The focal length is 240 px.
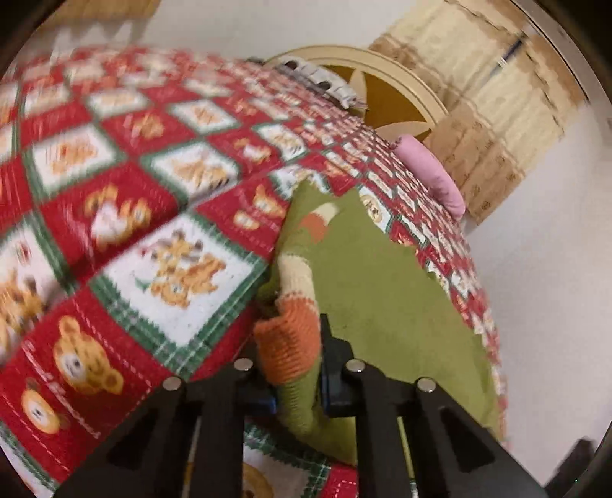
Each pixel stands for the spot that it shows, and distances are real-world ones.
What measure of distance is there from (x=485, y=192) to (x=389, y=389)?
1861 millimetres

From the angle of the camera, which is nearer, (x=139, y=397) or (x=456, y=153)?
(x=139, y=397)

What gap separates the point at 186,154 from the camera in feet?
0.617

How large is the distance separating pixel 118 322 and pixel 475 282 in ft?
2.677

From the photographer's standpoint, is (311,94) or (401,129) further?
(401,129)

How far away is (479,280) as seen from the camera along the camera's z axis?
26.05 inches

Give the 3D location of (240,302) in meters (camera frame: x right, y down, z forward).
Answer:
(-0.034, 0.024, 0.134)

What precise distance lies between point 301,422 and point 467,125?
1.799 m

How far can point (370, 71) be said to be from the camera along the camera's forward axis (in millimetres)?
1146

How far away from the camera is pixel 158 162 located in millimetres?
163

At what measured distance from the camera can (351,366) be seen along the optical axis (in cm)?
8.0

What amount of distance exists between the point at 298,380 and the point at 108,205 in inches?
6.03

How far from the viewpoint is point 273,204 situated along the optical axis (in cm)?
21.4

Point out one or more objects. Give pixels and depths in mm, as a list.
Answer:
- orange cuff [287,349]: 71 mm

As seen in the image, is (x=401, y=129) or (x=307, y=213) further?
(x=401, y=129)

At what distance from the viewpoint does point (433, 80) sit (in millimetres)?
1041

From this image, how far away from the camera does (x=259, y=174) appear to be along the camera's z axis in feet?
0.748

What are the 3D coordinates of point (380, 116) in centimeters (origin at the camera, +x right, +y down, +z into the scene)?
(55.6, -98.6, 130.8)
